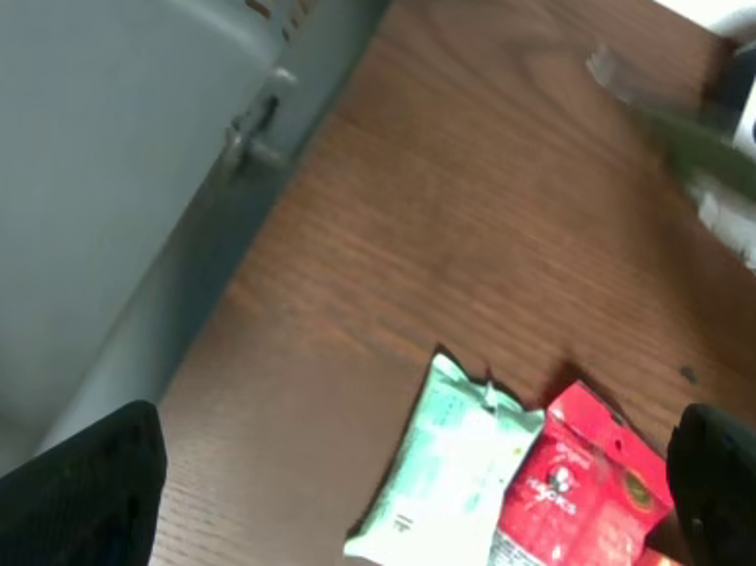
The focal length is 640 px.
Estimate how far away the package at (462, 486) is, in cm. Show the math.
True size ≈ 6.9 cm
Endpoints: (398, 456), (501, 505)
Size in the image = √((501 - 398)² + (505 - 456)²) = 114 px
Distance = focal length · true size / size in the image = 640 · 6.9 / 114 = 38.7 cm
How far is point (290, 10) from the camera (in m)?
0.381
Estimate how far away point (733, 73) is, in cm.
48.9
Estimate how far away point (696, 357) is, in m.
0.474
